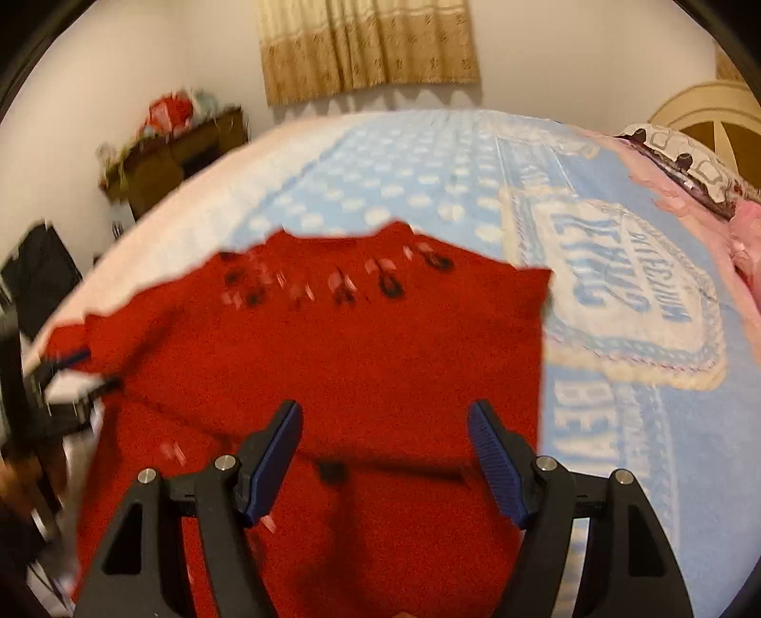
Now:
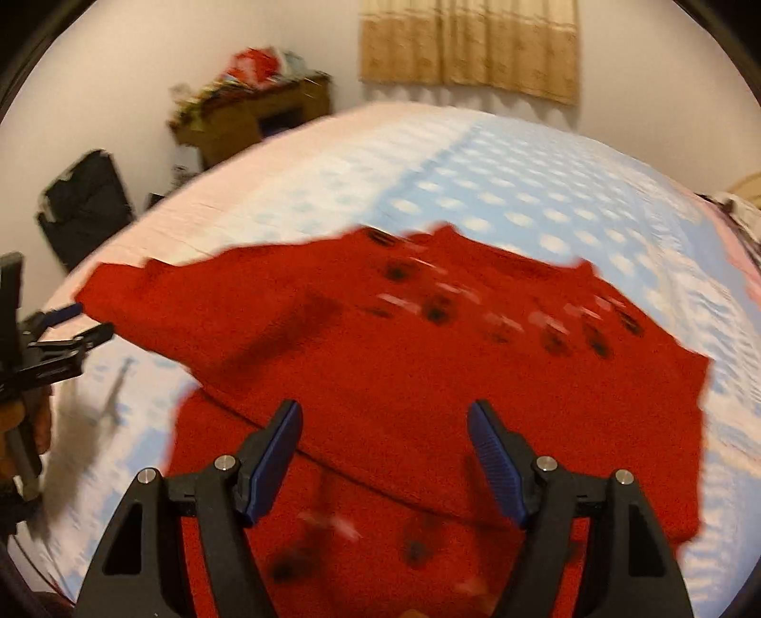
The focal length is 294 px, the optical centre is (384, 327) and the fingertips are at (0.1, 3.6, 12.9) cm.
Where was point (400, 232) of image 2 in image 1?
[246, 247]
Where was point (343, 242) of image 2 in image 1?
[205, 268]
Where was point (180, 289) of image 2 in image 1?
[107, 331]
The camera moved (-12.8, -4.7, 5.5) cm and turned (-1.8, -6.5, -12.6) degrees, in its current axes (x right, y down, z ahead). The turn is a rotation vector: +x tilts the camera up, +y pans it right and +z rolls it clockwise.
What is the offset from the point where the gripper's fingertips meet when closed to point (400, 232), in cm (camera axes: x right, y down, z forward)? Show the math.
Same point in image 1: (246, 247)
Lens distortion: too large to triangulate
Estimated depth ≈ 30.0 cm
Right of the camera ≈ 1.6 cm
Down from the camera ≈ -10.1 cm
From the fingertips = (right, down, depth) - fingertips = (1.6, -10.1, 30.0) - (0.1, 3.6, 12.9) = (1.5, -13.7, 17.1) cm
Is that point where the fingertips would close? no
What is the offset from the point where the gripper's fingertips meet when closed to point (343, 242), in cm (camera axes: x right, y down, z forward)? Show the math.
Same point in image 1: (205, 268)
Lens distortion: too large to triangulate
Estimated depth ≈ 27.8 cm
Right of the camera ≈ -4.1 cm
Down from the camera ≈ -8.4 cm
From the fingertips = (right, down, depth) - fingertips = (-4.1, -8.4, 27.8) - (0.1, 3.6, 12.9) = (-4.2, -12.0, 14.9) cm
Is that point where the fingertips would close? no
